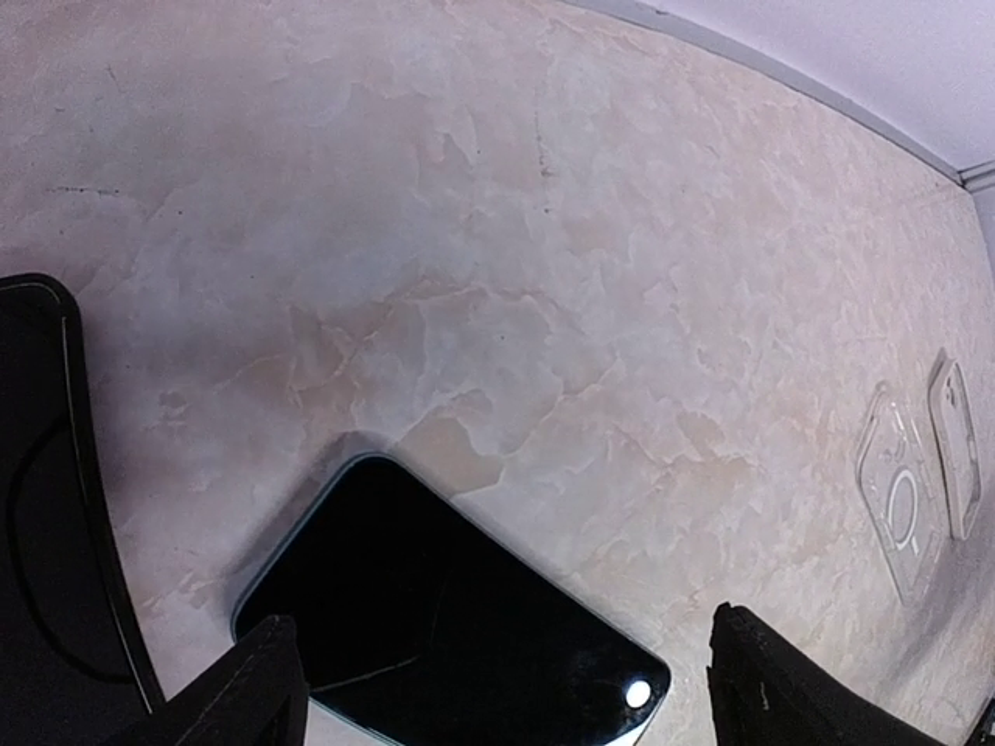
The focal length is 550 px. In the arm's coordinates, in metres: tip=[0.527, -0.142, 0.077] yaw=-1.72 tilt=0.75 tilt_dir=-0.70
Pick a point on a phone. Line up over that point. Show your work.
Phone: at (437, 641)
Where the gripper would land: (416, 586)
Gap right in the image ≈ 0.006 m
Gap up in the image ≈ -0.017 m
Image right, in the arm's axes = (cos(yaw), sin(yaw)) = (cos(-1.72), sin(-1.72)) = (-0.149, -0.989)
Image up, in the arm's axes = (-sin(yaw), cos(yaw)) = (0.989, -0.149)
Move = gap right · image right + gap up · image up = 0.006 · (-0.149, -0.989) + (-0.017) · (0.989, -0.149) = (-0.018, -0.003) m
Target = tip + move = (0.527, -0.142) + (-0.018, -0.003) = (0.509, -0.145) m
Distance to move = √((-0.018)² + (-0.003)²) = 0.018 m
Already lined up (within 0.02 m)? 0.018 < 0.02, so yes
